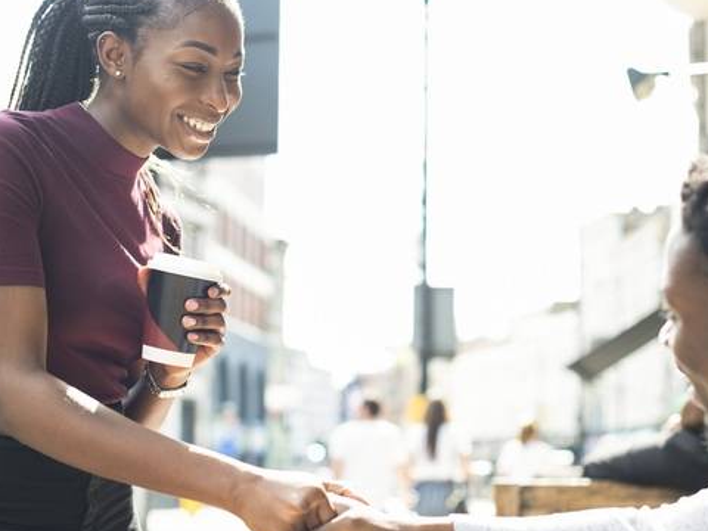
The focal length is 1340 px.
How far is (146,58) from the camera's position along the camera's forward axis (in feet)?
7.87

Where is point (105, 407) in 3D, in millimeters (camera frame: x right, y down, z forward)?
(-389, 223, 2102)

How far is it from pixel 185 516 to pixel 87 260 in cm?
2332

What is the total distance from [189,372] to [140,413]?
0.41 ft

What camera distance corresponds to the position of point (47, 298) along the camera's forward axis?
7.18 ft

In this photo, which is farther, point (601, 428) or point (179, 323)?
point (601, 428)

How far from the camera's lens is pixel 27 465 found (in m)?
2.14

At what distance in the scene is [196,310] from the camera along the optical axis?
2.33 metres

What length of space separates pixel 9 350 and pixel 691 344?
3.33 ft

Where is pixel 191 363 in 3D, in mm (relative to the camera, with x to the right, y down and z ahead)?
(-287, 173, 2367)

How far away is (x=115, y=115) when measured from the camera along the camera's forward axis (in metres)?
2.43

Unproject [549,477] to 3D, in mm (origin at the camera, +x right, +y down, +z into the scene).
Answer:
(871, 944, 6027)

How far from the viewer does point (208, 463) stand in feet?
6.90

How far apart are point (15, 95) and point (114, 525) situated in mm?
870

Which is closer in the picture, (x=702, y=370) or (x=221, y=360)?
(x=702, y=370)

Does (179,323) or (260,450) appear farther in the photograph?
(260,450)

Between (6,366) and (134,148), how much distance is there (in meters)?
0.55

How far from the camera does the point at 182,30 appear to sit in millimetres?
2393

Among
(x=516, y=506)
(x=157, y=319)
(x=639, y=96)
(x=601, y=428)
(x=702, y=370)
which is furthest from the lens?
(x=601, y=428)

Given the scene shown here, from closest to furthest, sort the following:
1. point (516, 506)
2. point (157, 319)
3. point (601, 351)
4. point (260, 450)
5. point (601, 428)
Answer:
point (157, 319)
point (516, 506)
point (601, 351)
point (601, 428)
point (260, 450)

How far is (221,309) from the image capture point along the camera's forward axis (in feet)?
7.99

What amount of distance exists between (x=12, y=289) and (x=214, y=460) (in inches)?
16.2

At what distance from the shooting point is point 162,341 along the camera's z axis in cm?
230
